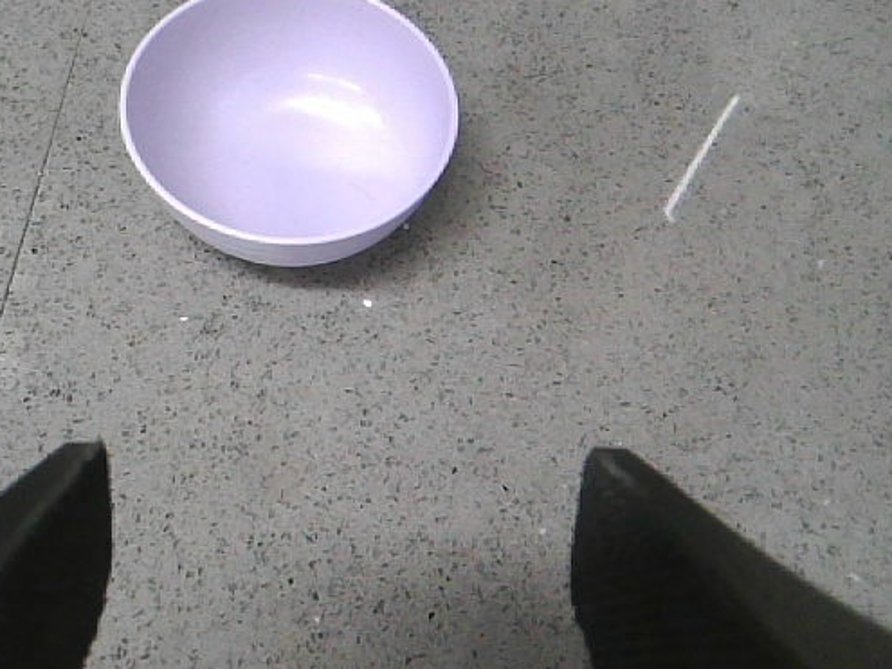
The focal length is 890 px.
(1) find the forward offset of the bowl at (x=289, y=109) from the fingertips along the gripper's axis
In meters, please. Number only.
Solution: 0.302
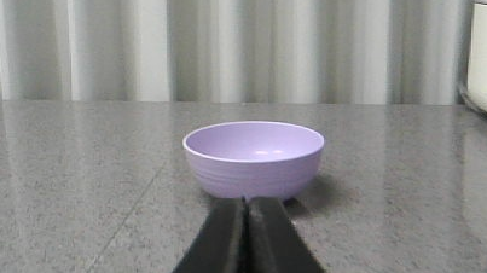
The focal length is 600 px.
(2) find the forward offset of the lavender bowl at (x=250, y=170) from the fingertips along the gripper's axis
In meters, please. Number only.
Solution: 0.339
